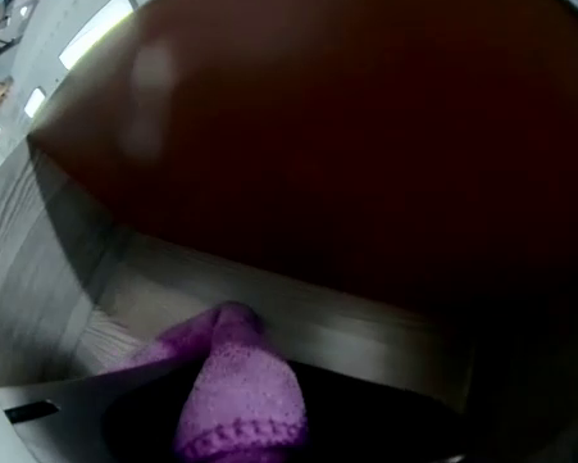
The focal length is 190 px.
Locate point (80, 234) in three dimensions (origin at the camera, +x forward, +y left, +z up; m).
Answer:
(0.101, 0.168, 0.002)

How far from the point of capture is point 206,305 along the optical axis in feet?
0.403

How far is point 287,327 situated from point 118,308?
147 millimetres

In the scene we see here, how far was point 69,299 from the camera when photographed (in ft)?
0.297

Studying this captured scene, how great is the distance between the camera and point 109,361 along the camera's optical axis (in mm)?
93

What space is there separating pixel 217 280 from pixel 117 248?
0.114 meters

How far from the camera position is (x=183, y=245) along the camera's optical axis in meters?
0.147

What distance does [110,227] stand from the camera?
13.1 centimetres

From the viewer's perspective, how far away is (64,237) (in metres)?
0.087

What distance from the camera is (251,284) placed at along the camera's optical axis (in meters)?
0.131

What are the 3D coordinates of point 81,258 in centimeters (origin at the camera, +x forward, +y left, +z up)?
(10.3, 17.2, -1.9)

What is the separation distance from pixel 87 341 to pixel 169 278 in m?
0.108

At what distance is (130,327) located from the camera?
0.110 meters

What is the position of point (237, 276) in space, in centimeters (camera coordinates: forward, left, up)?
(13.5, 3.7, -3.3)

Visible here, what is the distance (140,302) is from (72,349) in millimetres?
94

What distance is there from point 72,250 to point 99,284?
44mm

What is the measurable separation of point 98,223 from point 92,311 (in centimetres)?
8.7

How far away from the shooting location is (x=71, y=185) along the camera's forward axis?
0.289ft
